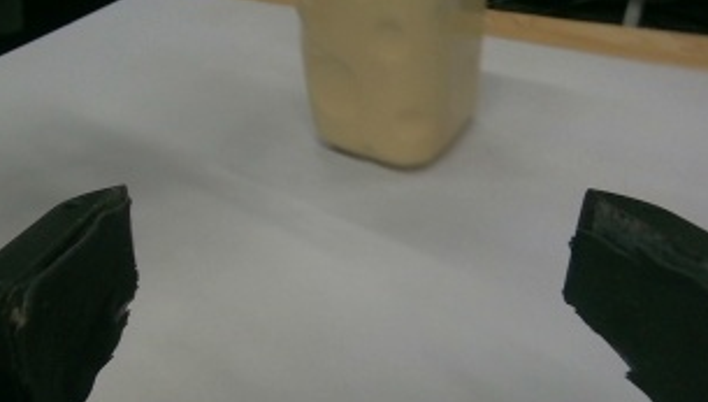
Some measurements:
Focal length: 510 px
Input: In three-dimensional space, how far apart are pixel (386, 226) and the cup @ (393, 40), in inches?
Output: Approx. 3.6 in.
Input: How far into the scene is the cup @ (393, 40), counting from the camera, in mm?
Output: Approx. 236 mm.
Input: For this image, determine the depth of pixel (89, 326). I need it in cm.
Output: Approx. 7.2 cm.
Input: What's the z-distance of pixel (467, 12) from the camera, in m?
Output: Approx. 0.255 m.
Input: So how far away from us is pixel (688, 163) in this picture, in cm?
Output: Approx. 28.0 cm.
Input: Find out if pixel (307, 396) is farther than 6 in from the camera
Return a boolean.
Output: True
